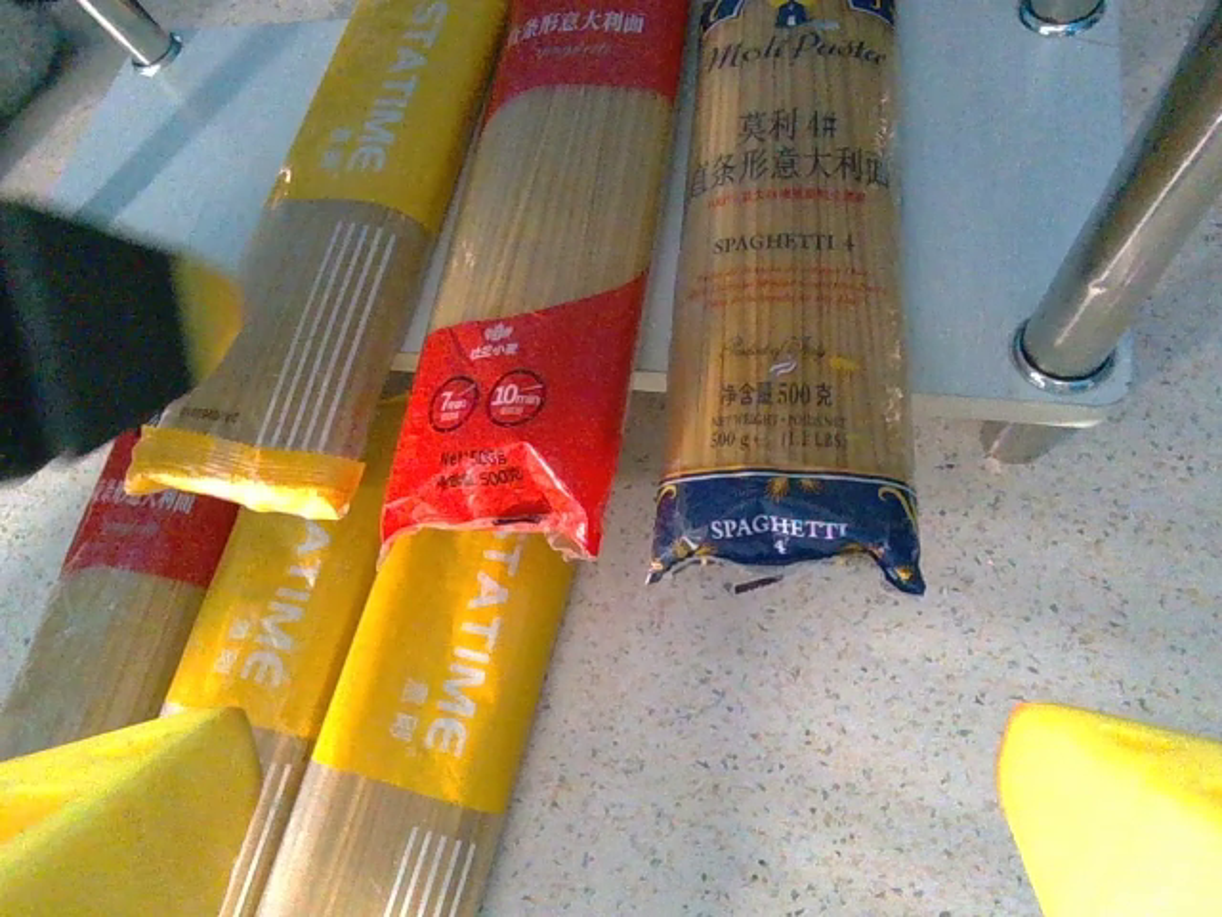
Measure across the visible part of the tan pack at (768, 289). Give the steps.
Physical span ≈ 7.5 cm
Opposite edges: (676, 285), (901, 297)
Span in the image = √((901 - 676)² + (297 - 285)²) = 225 px
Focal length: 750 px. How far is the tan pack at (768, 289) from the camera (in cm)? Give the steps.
Depth = focal length · physical span / span in the image = 750 · 7.5 / 225 = 25.0 cm
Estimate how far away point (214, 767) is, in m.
0.085
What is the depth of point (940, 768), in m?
0.262
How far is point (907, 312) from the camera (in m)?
0.259
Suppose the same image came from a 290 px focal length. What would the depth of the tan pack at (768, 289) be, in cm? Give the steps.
Depth = focal length · physical span / span in the image = 290 · 7.5 / 225 = 9.7 cm
